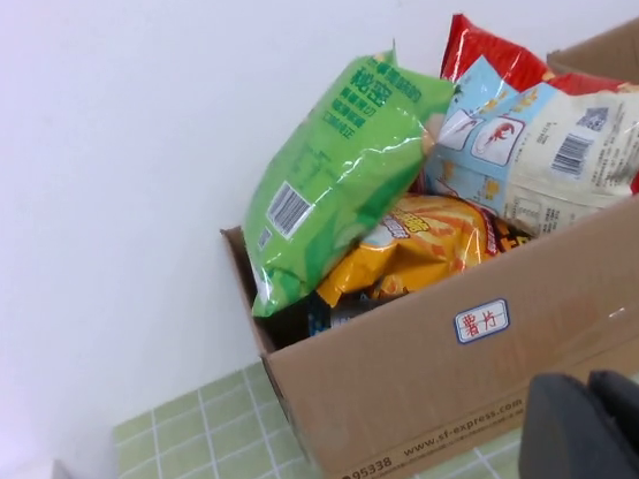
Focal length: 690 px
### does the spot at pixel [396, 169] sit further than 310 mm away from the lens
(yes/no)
Yes

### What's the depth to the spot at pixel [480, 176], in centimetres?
54.6 cm, roughly.

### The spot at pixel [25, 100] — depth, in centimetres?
55.0 cm or so.

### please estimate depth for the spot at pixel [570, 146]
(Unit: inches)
Its depth is about 19.6 in.

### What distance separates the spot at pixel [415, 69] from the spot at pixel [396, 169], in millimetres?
Looks like 195 mm.

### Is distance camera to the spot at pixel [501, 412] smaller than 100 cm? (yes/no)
Yes

